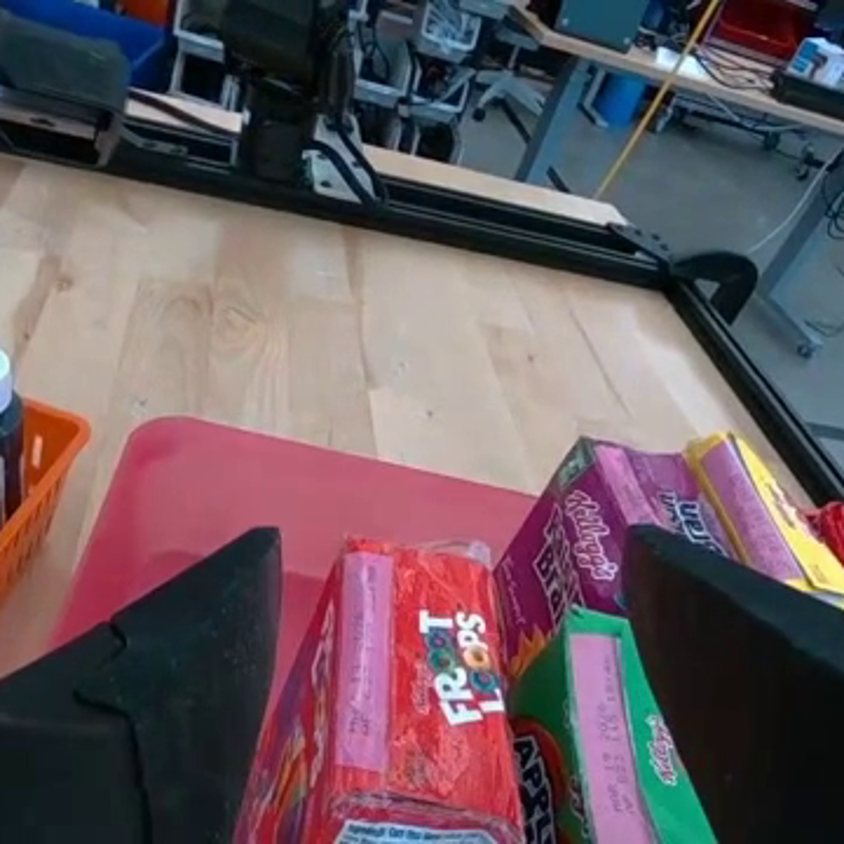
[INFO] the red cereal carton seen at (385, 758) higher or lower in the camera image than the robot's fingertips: Lower
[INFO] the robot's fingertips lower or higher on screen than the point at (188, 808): Higher
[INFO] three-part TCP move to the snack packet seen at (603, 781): 4 cm right, 8 cm down, 3 cm forward
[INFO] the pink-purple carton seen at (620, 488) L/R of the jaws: Right
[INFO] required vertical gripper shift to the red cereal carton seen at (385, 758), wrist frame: 6 cm down
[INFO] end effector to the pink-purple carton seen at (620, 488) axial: 13 cm
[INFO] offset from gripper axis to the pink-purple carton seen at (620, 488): 7 cm right, 5 cm down
